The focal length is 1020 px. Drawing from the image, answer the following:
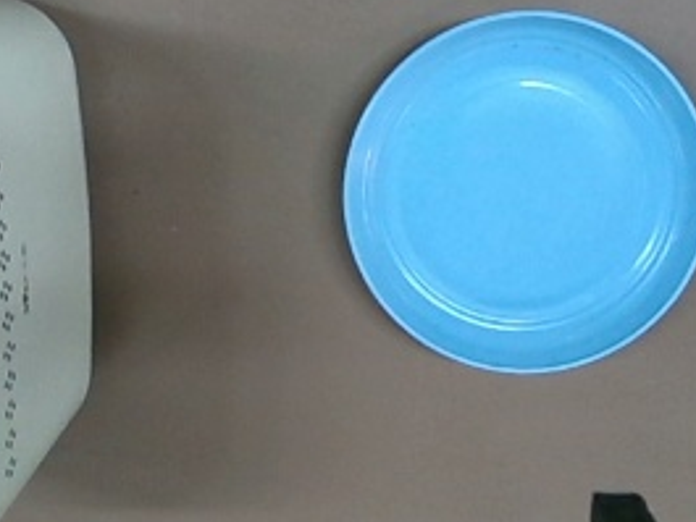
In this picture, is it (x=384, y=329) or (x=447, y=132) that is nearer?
(x=447, y=132)

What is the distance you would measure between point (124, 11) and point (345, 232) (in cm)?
17.2

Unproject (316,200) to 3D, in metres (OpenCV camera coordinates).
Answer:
(-0.017, -0.035, 0.569)

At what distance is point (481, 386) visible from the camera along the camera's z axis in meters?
0.596

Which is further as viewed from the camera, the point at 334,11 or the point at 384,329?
the point at 384,329

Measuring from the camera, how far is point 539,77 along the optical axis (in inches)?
21.21

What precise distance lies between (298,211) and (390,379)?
111 millimetres

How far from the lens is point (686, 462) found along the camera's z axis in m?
0.607

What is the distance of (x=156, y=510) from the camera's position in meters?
0.621

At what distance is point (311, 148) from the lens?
0.562 metres

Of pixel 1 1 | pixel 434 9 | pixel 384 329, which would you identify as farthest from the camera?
pixel 384 329

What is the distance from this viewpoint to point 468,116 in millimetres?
546

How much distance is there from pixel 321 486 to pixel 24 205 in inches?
10.22

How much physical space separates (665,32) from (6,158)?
346mm

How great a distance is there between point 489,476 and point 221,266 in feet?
0.652

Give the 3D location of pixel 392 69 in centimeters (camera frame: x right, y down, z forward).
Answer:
(2.4, -10.5, 54.9)

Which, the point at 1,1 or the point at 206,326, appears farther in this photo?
the point at 206,326

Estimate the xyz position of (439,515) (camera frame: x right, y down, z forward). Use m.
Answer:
(0.054, 0.148, 0.618)

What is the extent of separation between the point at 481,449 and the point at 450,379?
47 mm

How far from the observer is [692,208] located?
1.797ft

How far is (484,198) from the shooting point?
0.558 m

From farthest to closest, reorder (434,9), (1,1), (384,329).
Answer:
(384,329) → (434,9) → (1,1)

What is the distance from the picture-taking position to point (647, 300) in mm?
562
